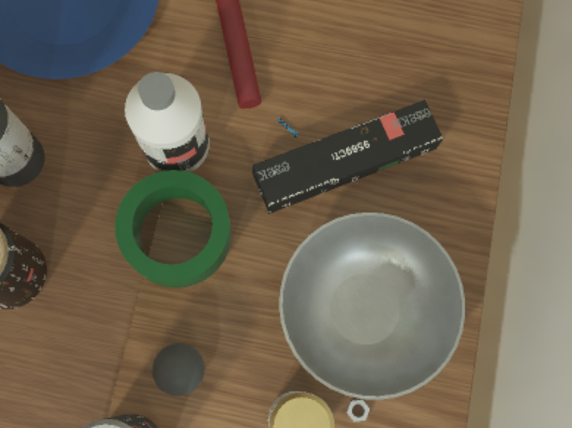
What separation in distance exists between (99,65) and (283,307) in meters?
0.320

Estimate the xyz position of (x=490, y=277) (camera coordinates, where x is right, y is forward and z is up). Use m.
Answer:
(0.244, 0.905, -0.076)

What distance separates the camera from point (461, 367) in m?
0.754

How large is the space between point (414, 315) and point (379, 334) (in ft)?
0.131

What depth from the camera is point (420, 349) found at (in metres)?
0.736

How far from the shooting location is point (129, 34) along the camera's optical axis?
0.805 meters

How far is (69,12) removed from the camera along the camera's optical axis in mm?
820

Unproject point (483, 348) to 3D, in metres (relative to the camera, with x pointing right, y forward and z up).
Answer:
(0.228, 0.879, -0.155)

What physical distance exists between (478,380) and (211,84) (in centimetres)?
44.9

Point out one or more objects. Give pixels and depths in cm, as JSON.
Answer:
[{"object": "can", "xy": [301, 425], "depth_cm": 60.8}]

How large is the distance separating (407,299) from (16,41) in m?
0.486

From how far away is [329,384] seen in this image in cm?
68.9

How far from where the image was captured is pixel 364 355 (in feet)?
2.453

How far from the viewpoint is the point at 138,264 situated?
718 mm

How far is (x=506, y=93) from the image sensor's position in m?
0.818
